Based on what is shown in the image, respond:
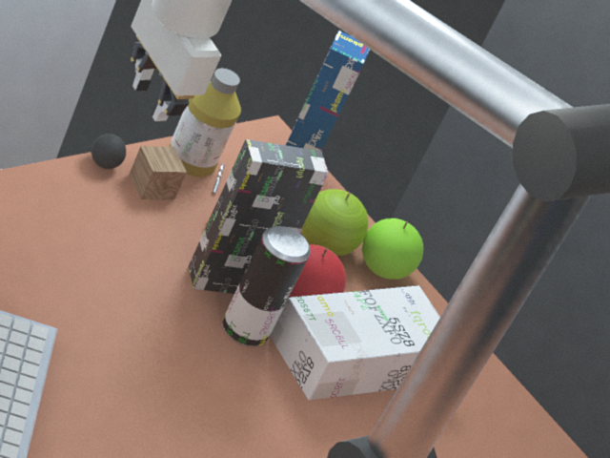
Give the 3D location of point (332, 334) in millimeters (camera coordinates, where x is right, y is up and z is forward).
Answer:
(29, -111, 2091)

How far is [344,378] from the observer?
6.865 ft

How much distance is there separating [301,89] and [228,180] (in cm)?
178.3

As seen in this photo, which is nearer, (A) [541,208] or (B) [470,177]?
(A) [541,208]

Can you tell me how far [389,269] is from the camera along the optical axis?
2262mm

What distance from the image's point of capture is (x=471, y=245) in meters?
2.760

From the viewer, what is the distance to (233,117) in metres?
2.266

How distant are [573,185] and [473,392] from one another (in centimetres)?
68.2

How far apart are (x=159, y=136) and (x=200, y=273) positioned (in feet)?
4.810

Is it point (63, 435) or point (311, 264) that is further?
point (311, 264)

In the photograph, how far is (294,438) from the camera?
6.697 ft

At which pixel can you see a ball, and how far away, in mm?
(109, 151), 2231 mm

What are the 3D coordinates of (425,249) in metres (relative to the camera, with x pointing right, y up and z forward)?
(0.172, -0.029, 2.827)

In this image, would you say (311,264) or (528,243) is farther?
(311,264)

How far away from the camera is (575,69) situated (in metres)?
2.567

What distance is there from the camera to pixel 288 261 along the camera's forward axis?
6.695ft

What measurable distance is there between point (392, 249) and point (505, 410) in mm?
223

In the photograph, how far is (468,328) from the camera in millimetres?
1687
